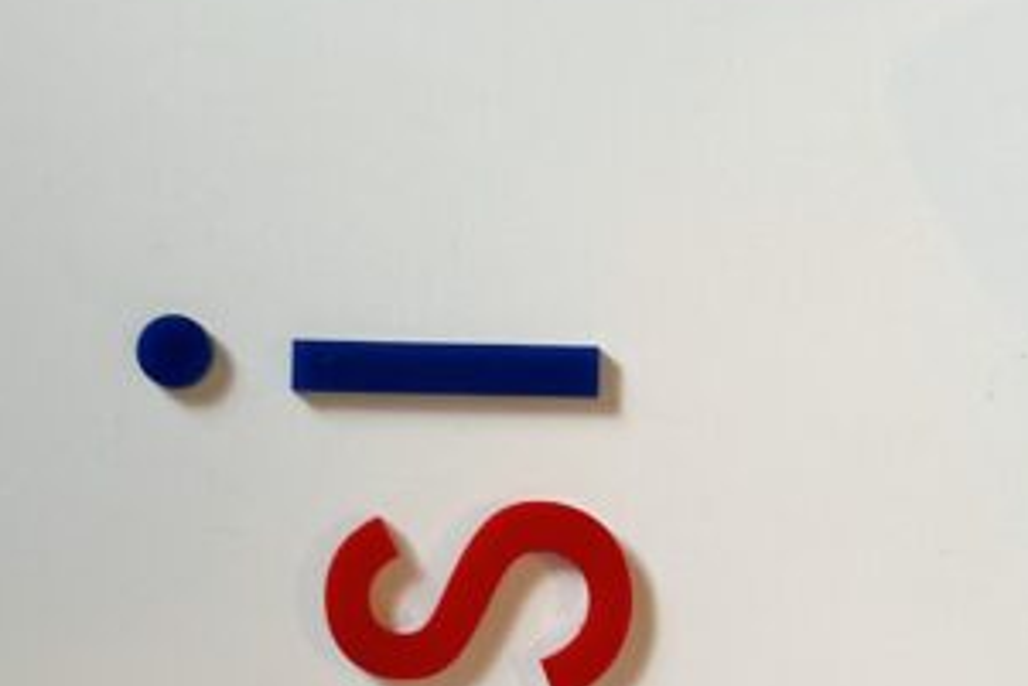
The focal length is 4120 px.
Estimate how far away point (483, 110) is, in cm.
41.3
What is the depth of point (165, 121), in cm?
41.3
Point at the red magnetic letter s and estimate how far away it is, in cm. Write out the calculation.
Position in the image: (483, 592)
Opposite edges: (326, 605), (633, 585)
Span in the image = √((633 - 326)² + (605 - 585)²) = 308 px
Real span ≈ 3.0 cm
Depth = focal length × real span / span in the image = 4120 × 3.0 / 308 = 40.1 cm
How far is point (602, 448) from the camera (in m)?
0.411
